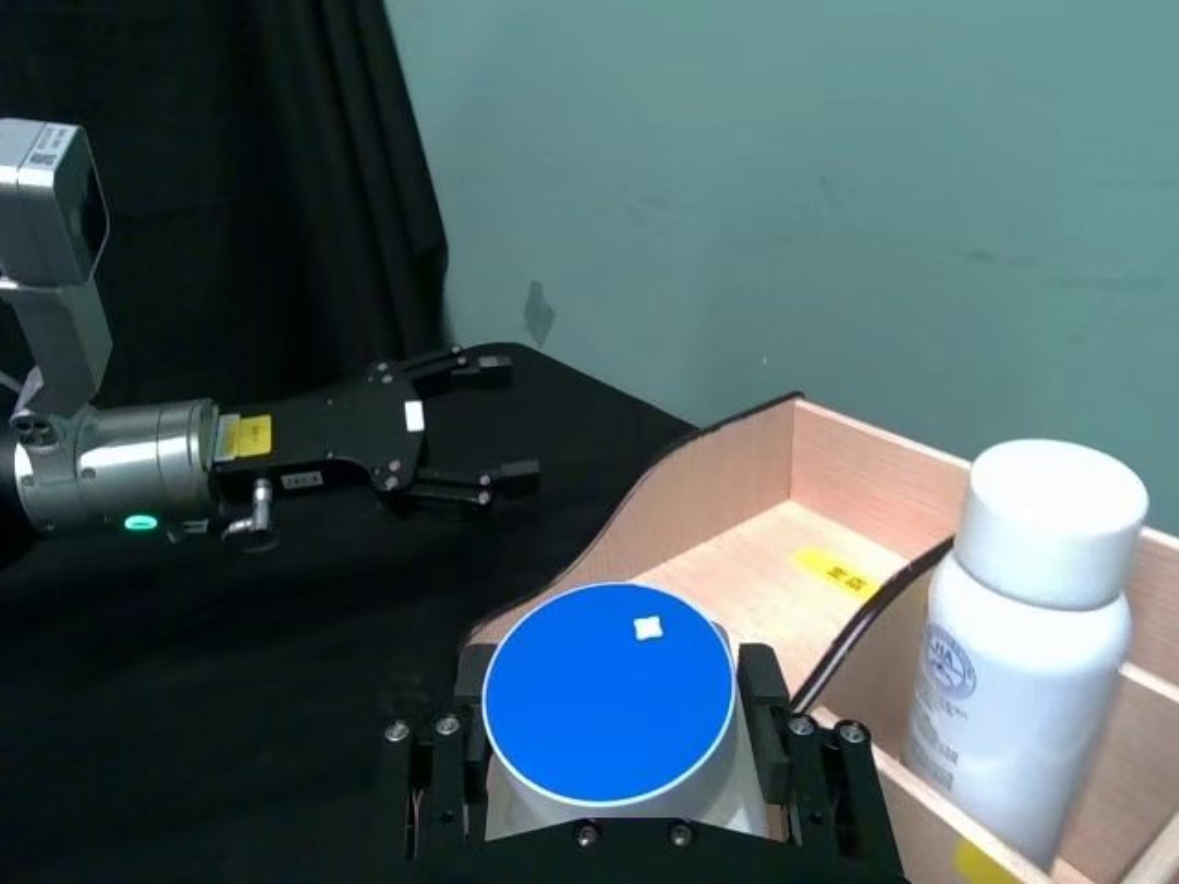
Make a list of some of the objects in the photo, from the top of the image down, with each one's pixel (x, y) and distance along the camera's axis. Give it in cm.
1. wooden box: [778, 520], 34.6 cm
2. white plastic bottle: [1028, 625], 16.4 cm

